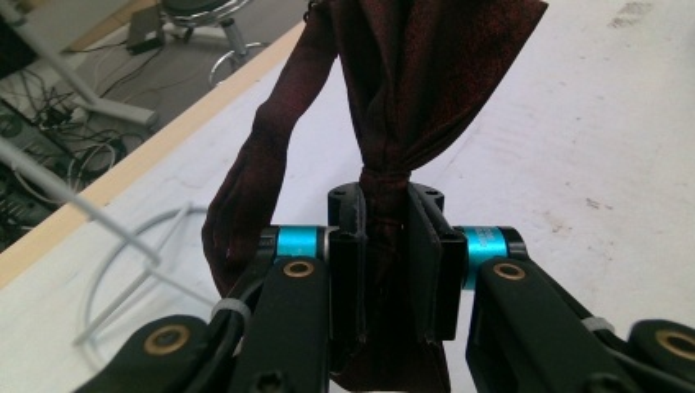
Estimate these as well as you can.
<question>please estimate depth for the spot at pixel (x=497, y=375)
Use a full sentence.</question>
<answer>The photo places the spot at pixel (x=497, y=375) at a depth of 67mm.</answer>
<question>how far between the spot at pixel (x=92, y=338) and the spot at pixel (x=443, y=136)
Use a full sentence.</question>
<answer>The direct distance between the spot at pixel (x=92, y=338) and the spot at pixel (x=443, y=136) works out to 288mm.</answer>
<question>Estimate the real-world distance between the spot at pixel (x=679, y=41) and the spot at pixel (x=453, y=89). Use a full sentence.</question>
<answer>In the real scene, the spot at pixel (x=679, y=41) and the spot at pixel (x=453, y=89) are separated by 374mm, point to point.</answer>
